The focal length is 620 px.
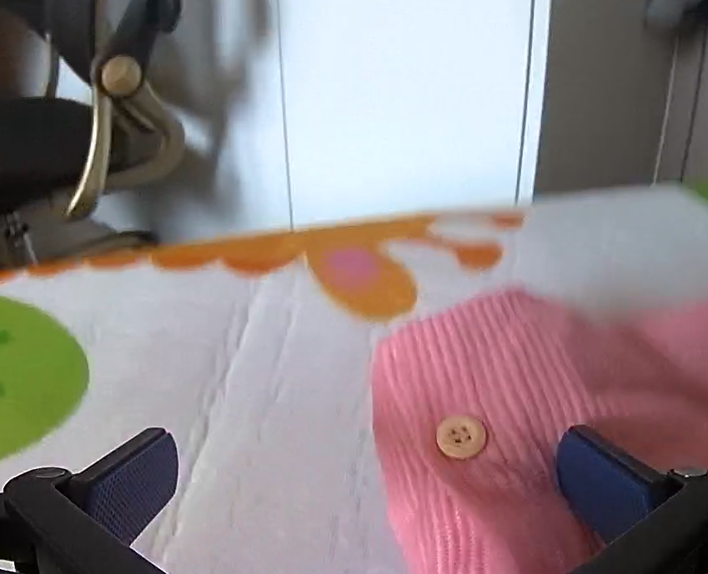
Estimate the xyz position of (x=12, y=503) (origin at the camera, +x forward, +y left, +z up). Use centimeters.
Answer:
(8.1, 5.2, -3.3)

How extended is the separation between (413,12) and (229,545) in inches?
24.22

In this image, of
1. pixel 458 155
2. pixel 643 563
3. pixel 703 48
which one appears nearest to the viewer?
pixel 643 563

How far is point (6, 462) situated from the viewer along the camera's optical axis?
20.5 centimetres

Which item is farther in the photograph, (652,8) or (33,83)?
(33,83)

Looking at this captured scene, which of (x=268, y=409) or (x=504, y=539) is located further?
(x=268, y=409)

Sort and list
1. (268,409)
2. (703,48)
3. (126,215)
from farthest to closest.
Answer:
(126,215) → (703,48) → (268,409)

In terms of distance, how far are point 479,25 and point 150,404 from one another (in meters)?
0.532

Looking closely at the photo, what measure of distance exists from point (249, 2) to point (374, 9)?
0.741 ft

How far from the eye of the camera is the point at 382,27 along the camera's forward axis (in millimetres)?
685

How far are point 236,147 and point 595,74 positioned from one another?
0.559 m

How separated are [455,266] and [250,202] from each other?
0.759 meters

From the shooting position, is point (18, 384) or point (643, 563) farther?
point (18, 384)

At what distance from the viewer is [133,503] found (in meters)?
0.115

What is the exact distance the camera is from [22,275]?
30.7cm

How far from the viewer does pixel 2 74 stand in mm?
1446

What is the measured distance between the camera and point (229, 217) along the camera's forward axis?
106.9cm

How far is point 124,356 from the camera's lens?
10.03 inches

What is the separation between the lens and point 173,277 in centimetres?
29.8

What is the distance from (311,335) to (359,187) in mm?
587

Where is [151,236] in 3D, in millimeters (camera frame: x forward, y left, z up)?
(1292, 435, 109)

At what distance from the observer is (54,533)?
75 millimetres

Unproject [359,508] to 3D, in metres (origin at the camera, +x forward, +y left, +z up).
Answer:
(0.192, -0.002, -0.071)
